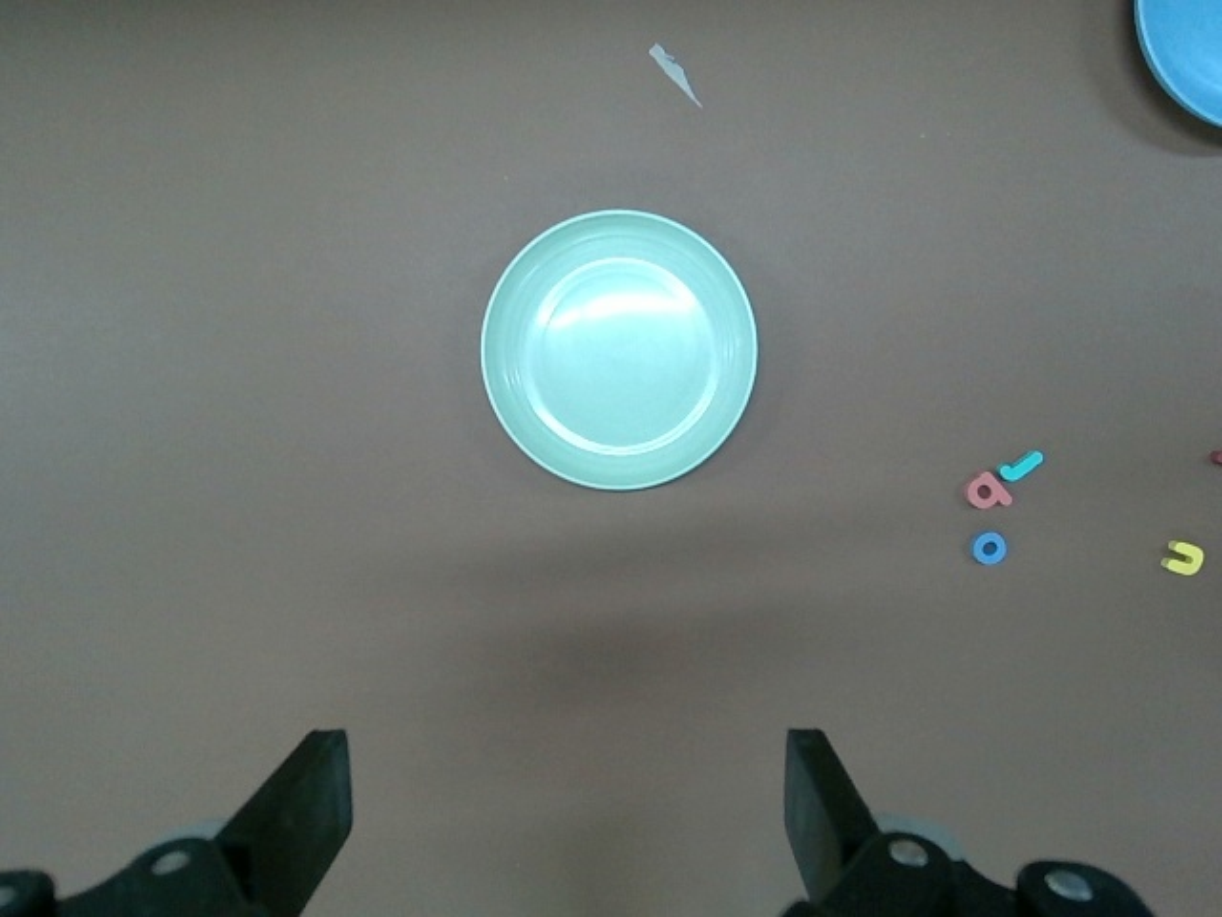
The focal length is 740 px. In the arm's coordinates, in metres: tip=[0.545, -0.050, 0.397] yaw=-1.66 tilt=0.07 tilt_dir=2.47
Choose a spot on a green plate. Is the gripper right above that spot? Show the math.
Green plate: at (617, 348)
Going straight down, the gripper lands at: (623, 475)
Error right in the picture: about -0.004 m
Error up in the picture: about 0.092 m
Picture right, in the arm's axes = (cos(yaw), sin(yaw)) = (cos(-1.66), sin(-1.66)) = (-0.089, -0.996)
Picture up, in the arm's axes = (-sin(yaw), cos(yaw)) = (0.996, -0.089)
Move = error right * picture right + error up * picture up = -0.004 * (-0.089, -0.996) + 0.092 * (0.996, -0.089) = (0.092, -0.004) m
New position = tip + move = (0.545, -0.050) + (0.092, -0.004) = (0.637, -0.054) m
Length of the move = sqrt(0.092^2 + (-0.004)^2) = 0.092 m
Lined up (within 0.02 m)? 0.092 >= 0.02, so no
